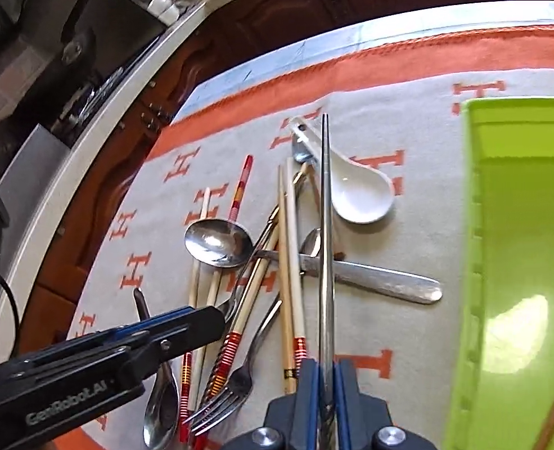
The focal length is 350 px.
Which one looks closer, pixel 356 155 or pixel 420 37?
pixel 356 155

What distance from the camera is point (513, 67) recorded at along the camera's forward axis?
0.233 metres

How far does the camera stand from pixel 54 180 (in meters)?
0.503

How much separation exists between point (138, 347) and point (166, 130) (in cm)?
48.9

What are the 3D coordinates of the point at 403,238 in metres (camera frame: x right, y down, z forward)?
(0.077, 0.007, 0.201)

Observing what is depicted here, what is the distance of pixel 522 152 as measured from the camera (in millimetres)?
178

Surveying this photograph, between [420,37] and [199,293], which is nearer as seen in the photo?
[199,293]

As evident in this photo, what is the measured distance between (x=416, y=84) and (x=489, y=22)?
0.159 metres

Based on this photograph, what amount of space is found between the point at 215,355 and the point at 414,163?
198 mm

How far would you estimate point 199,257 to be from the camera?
0.885 ft

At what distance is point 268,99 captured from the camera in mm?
407

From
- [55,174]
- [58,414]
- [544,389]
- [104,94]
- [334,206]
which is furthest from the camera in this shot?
[104,94]

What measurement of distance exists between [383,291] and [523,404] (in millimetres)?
101

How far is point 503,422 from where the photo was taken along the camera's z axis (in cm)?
11.2

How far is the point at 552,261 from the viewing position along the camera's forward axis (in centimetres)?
13.9

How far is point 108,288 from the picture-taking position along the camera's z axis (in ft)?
1.235

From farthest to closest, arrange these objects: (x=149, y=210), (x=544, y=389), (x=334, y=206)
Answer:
(x=149, y=210)
(x=334, y=206)
(x=544, y=389)

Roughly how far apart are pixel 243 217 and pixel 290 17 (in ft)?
2.528

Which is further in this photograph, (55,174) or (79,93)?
(79,93)

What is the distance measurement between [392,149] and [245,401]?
0.208 m

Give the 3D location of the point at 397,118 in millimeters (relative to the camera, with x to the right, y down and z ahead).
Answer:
(97, -92, 266)

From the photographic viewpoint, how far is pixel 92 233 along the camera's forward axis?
0.545 metres

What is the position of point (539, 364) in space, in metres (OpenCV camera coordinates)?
(0.123, 0.062, 0.117)
